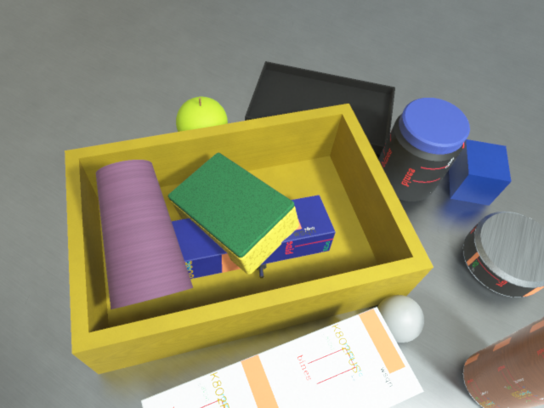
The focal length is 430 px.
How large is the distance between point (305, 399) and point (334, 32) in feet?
1.76

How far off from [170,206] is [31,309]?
0.17m

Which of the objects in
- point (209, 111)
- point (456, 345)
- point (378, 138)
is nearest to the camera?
point (456, 345)

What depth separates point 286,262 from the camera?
0.45 m

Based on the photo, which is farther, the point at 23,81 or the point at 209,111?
the point at 23,81

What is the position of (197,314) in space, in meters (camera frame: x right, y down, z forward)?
(-0.059, 0.087, 0.341)

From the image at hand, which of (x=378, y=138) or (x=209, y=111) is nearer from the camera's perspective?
(x=209, y=111)

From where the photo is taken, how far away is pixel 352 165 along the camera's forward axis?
1.546ft

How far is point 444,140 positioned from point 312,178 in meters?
0.15

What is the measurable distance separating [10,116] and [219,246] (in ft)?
1.14

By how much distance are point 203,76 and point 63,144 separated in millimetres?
205

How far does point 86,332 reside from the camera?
32.6 centimetres

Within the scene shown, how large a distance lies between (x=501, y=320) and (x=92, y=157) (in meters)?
0.43

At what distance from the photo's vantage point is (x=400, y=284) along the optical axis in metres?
0.40

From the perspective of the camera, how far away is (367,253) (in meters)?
0.46

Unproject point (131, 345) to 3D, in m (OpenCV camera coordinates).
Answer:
(-0.111, 0.112, 0.338)

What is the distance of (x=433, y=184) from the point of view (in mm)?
479

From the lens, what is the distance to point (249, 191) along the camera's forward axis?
1.325ft

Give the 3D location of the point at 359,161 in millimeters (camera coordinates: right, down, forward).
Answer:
(90, -43, 453)

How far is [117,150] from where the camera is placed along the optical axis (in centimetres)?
42.3

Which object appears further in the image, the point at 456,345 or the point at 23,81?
the point at 23,81

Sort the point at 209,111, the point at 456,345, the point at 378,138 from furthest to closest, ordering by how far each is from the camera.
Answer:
the point at 378,138 → the point at 209,111 → the point at 456,345

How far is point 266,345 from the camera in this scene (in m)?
0.41
